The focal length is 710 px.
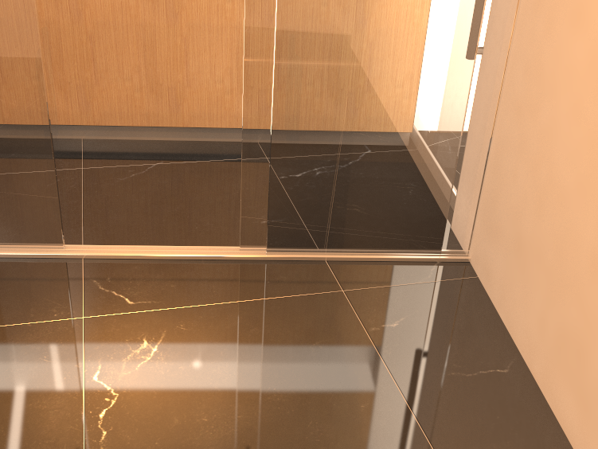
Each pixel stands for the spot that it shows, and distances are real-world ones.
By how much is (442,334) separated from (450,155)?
715mm

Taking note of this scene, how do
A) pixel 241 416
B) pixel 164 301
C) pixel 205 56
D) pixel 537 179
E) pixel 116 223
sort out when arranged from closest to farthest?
pixel 241 416 < pixel 537 179 < pixel 164 301 < pixel 116 223 < pixel 205 56

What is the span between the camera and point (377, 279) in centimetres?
290

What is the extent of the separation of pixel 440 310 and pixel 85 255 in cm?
145

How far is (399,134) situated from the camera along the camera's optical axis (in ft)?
9.07

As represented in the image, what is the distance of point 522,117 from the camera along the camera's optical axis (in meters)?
2.54

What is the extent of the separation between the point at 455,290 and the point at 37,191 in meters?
1.72

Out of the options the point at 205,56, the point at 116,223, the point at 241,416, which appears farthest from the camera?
the point at 205,56

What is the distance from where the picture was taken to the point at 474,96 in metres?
2.72

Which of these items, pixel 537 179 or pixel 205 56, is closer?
pixel 537 179

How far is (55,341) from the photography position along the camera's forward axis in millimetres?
2428

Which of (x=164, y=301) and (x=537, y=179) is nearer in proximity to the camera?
(x=537, y=179)

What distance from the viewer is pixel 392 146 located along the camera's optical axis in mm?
2787

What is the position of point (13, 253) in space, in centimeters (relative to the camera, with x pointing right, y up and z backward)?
(-118, -12, -287)

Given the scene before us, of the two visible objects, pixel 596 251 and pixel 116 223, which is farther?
pixel 116 223

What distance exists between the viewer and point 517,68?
2583 mm

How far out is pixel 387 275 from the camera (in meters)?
2.93

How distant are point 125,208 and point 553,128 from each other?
1939 mm

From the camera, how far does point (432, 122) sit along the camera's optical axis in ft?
9.03

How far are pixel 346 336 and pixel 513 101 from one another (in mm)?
1052

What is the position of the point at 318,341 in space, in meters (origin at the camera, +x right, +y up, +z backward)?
(0.07, -0.42, -2.52)

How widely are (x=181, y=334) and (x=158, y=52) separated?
186cm

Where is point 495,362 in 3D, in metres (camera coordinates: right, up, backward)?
(0.68, -0.48, -2.48)
